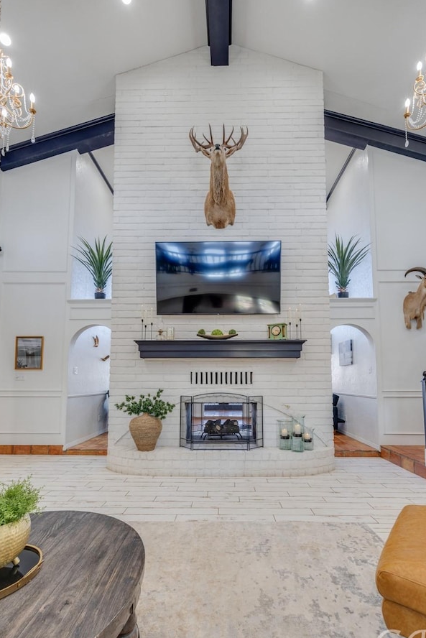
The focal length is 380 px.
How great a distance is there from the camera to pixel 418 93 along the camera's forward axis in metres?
3.70

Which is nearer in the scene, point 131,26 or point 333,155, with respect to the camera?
point 131,26

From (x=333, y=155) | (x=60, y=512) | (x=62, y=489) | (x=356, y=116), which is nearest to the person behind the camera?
(x=60, y=512)

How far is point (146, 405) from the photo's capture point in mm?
4930

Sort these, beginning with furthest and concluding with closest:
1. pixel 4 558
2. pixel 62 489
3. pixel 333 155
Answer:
pixel 333 155
pixel 62 489
pixel 4 558

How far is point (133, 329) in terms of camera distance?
5.33 m

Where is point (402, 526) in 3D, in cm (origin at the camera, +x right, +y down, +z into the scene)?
(96, 106, 188)

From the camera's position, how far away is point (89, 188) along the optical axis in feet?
24.0

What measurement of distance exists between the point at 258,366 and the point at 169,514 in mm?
2381

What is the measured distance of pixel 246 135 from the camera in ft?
15.7

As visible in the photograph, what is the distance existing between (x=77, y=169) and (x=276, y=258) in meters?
4.00

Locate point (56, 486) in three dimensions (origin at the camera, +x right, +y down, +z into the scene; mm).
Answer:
(-1725, 1843, 4157)

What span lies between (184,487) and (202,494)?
33 cm

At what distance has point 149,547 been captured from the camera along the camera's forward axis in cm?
264

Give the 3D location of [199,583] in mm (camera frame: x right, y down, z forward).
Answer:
(-80, 1561, 2198)

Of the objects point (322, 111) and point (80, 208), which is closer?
point (322, 111)

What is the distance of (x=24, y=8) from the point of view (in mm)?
4483

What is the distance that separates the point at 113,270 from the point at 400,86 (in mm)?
4802

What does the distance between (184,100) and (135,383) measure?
13.8 feet

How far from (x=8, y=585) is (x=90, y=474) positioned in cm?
363

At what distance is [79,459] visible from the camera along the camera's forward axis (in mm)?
5539

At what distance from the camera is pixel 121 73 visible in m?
5.78

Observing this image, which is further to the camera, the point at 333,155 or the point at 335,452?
the point at 333,155
